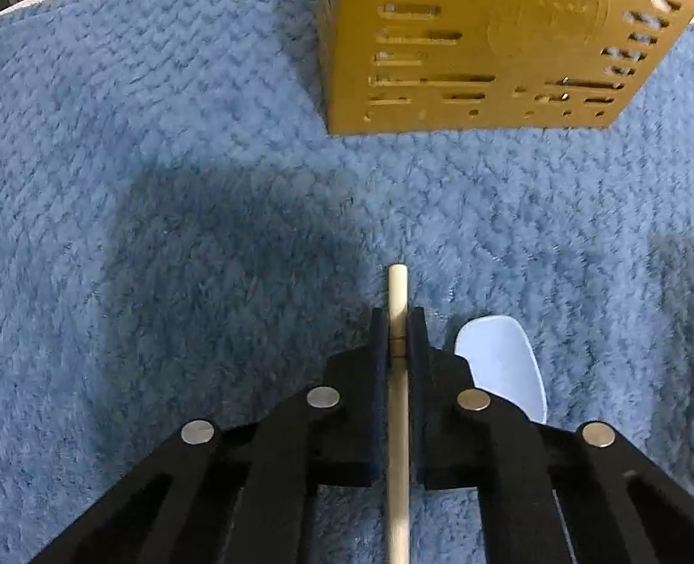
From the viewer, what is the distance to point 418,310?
12.4 cm

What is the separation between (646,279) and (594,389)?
0.060m

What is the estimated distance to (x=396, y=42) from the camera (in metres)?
0.113

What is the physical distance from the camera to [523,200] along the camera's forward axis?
15.5 cm

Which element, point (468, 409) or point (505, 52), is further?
point (505, 52)

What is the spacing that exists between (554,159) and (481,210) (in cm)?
5.2

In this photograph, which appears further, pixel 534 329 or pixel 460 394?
pixel 534 329

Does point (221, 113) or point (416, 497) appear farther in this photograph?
point (221, 113)

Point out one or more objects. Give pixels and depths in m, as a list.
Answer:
- light blue spoon [504, 368]: 0.132 m
- pale chopstick [398, 458]: 0.118 m
- blue towel [71, 198]: 0.145 m

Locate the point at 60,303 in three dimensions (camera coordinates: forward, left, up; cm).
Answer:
(13.2, 11.5, -1.3)

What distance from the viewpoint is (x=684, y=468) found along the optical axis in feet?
0.389

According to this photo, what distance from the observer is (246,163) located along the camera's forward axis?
15.3 centimetres

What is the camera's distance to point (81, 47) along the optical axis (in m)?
0.171

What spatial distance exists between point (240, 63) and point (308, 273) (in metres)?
0.113

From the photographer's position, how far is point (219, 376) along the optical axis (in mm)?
129

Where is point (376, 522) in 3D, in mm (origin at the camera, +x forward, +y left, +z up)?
(116, -7, -80)

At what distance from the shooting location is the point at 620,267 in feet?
0.482

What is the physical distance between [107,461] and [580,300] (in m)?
0.190
